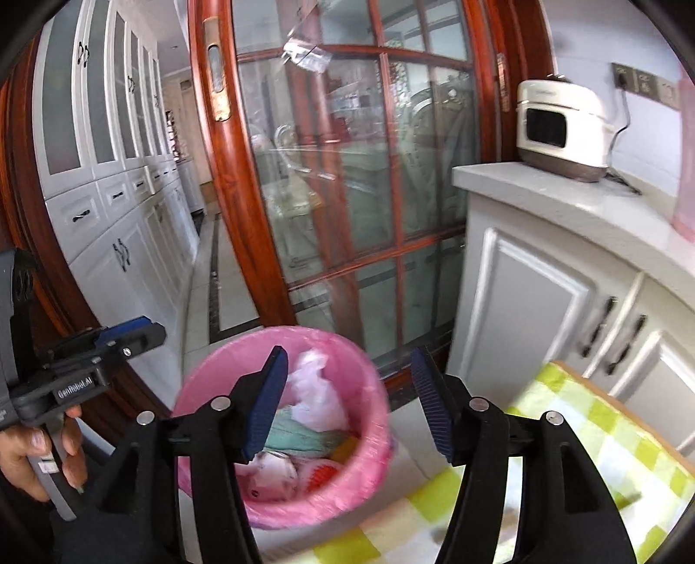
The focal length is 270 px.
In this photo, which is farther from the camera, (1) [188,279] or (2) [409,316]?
(1) [188,279]

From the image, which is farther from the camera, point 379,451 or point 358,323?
point 358,323

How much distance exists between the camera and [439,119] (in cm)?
55.0

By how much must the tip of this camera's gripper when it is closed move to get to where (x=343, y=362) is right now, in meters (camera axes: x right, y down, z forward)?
(-0.008, 0.055, 0.185)

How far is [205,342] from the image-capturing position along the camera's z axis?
1.313 meters

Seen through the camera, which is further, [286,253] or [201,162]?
[201,162]

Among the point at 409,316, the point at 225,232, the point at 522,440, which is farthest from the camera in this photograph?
the point at 225,232

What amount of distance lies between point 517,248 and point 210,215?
4.133 m

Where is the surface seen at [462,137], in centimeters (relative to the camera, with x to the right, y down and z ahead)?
(31.1, -40.9, 60.4)

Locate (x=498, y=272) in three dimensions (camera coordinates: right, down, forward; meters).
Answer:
(0.304, -0.028, 0.488)

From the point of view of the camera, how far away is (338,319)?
0.728 metres

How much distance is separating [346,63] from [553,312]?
0.617 metres

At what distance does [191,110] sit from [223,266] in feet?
11.136

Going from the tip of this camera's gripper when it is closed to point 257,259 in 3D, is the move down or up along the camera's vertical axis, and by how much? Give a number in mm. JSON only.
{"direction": "up", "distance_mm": 90}

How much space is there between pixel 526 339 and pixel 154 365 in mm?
1260

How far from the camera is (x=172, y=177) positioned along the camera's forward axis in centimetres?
188.0

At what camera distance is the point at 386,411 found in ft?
0.749

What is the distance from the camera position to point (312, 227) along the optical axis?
561mm

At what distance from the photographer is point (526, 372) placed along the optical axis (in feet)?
1.535

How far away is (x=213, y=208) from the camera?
3833mm

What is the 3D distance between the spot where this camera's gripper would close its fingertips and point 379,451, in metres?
0.133

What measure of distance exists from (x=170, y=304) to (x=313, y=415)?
4.519 ft

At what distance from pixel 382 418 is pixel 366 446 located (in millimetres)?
31

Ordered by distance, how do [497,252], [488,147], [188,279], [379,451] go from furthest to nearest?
[188,279] > [488,147] > [497,252] > [379,451]

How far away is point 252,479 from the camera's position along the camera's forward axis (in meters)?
0.264

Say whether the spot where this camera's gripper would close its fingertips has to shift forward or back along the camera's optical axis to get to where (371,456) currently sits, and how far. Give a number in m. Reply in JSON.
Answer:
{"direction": "forward", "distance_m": 0.066}

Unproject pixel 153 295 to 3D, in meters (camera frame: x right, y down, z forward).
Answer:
(-0.972, 0.046, 1.077)
